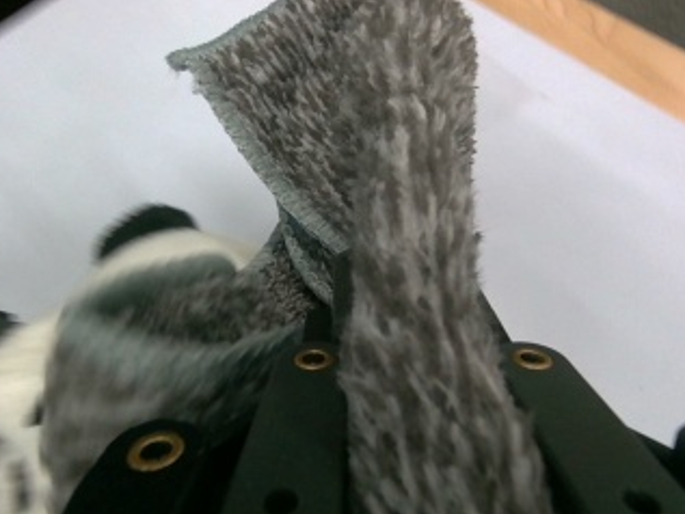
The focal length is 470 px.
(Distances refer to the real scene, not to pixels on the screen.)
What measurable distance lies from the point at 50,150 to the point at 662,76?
0.403m

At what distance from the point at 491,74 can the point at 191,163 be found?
196mm

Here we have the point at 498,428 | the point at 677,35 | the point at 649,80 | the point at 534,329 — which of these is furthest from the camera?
the point at 677,35

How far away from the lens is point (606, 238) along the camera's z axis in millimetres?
242

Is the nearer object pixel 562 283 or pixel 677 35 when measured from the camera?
pixel 562 283

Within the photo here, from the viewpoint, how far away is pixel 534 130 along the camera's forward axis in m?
0.273

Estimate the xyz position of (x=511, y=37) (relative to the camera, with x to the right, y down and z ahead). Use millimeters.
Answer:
(110, -144, 303)

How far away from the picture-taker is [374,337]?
0.217 ft

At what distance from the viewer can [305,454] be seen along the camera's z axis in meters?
0.058

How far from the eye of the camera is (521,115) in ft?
0.913

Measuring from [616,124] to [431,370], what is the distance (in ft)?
0.888

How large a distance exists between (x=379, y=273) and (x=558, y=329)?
0.631 ft

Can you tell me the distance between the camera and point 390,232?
7.0cm

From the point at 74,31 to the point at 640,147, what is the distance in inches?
15.33

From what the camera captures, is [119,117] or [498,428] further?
[119,117]

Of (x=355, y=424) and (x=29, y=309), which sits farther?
(x=29, y=309)

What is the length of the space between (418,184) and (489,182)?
205mm

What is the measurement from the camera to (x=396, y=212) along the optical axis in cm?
7.1

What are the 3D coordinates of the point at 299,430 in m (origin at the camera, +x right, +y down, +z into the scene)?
(-0.006, 0.023, 0.062)

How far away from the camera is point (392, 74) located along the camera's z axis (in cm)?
8.3

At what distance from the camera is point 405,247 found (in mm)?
69

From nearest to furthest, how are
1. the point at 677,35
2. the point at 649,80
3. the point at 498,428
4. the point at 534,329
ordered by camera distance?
1. the point at 498,428
2. the point at 534,329
3. the point at 649,80
4. the point at 677,35

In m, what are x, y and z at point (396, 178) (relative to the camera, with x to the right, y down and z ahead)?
(0.009, -0.012, 0.074)
